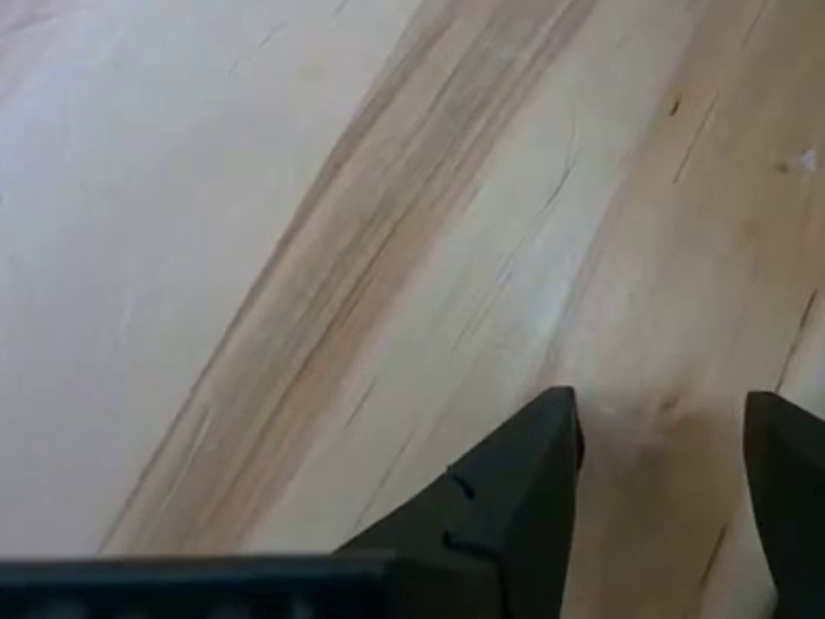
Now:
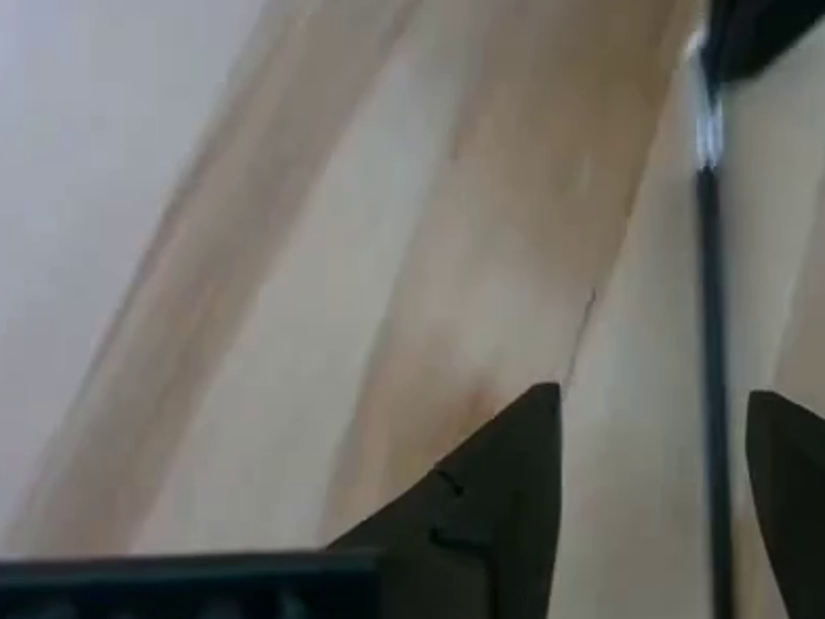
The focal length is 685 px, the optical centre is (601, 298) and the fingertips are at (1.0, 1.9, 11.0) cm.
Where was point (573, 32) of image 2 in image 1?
out of view
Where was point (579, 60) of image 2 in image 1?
[818, 24]
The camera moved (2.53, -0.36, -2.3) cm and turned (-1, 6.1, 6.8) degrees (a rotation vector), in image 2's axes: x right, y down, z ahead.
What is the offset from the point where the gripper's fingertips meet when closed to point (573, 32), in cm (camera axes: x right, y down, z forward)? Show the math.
Same point in image 1: out of view, so can't triangulate
Estimated depth ≈ 15.3 cm
Right of the camera = (x − centre x) × depth ÷ focal length = (573 − 601) × 15.3 ÷ 685 = -0.6 cm
Down from the camera = (y − centre y) × depth ÷ focal length = (32 − 298) × 15.3 ÷ 685 = -5.9 cm
From the fingertips = (right, down, depth) − fingertips = (-0.6, -5.9, 15.3) − (1.0, 1.9, 11.0) = (-1.6, -7.8, 4.3) cm
Is that point where the fingertips would close? no
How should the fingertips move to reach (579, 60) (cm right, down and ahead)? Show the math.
Same point in image 1: (818, 24)
Lens distortion: small
With the camera's turn undone = (818, 24) rotated by (1, -6.1, -6.8) degrees = (708, -2)
Shift in x = 708 − 579 = 129 px
Pixels from centre = 708 − 601 = 107 px
Depth = (focal length × move right − pixels from centre × move ahead) ÷ shift = (685 × 2.53 − 107 × (-2.3)) ÷ 129 = (1733.05 − (-246.1)) ÷ 129 = 1979.15 ÷ 129 = 15.3 cm
Right of the camera = (x − centre x) × depth ÷ focal length = (579 − 601) × 15.3 ÷ 685 = -0.5 cm
Down from the camera = (y − centre y) × depth ÷ focal length = (60 − 298) × 15.3 ÷ 685 = -5.3 cm
From the fingertips = (right, down, depth) − fingertips = (-0.5, -5.3, 15.3) − (1.0, 1.9, 11.0) = (-1.5, -7.2, 4.3) cm
Is that point where the fingertips would close? no
